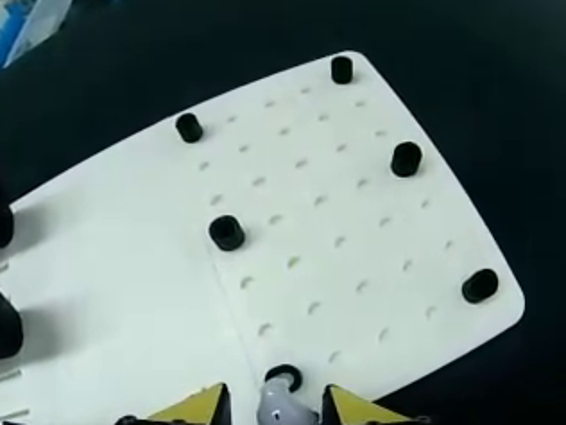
Question: Tell me the distance from the viewpoint to the surface at column 368, row 99. Tell me briefly.
Answer: Somewhere near 7.0 inches.

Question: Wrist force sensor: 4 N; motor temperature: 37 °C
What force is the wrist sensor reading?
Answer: 4 N

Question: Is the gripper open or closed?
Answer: The gripper looks open, with a gap between its two fingers.

Question: I'm trying to figure out how much farther back the surface at column 90, row 147 is than the white perforated board at column 144, row 278. Any idea? Answer in a sentence.
Answer: That's about 1.9 inches.

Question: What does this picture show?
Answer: A white board with rows of small slots and several short black pegs lies on a dark surface, with yellow and black gripper fingers at the bottom edge.

